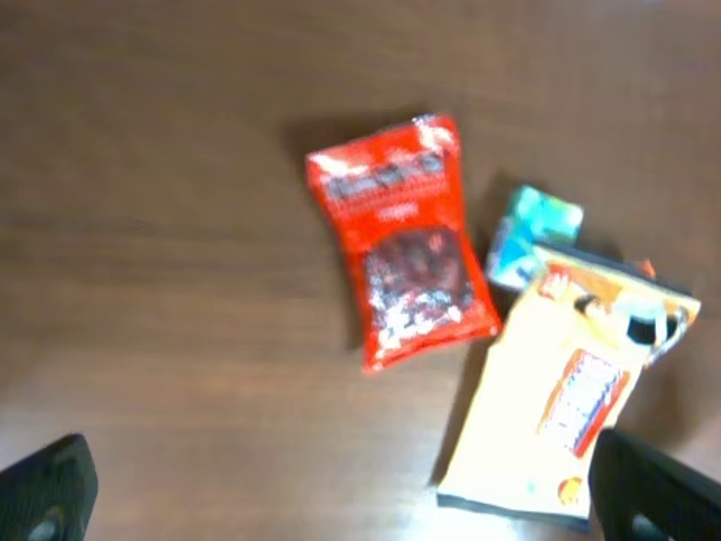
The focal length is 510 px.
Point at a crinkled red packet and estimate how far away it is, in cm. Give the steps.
Pixel: (384, 179)
Edges: (376, 136), (440, 344)
Size in pixels = √((440 - 376)² + (344 - 136)²) = 218 px
Real size ≈ 15.7 cm
Depth = focal length × real size / size in pixels = 510 × 15.7 / 218 = 36.7 cm
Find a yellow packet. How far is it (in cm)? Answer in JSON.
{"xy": [599, 319], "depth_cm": 36.2}
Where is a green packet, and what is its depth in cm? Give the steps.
Pixel: (543, 218)
Edges: (512, 289), (552, 196)
Size in pixels = √((552 - 512)² + (289 - 196)²) = 101 px
Real size ≈ 7.7 cm
Depth = focal length × real size / size in pixels = 510 × 7.7 / 101 = 38.9 cm
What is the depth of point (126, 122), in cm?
34.8
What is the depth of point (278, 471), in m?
0.381
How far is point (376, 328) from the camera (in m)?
0.362
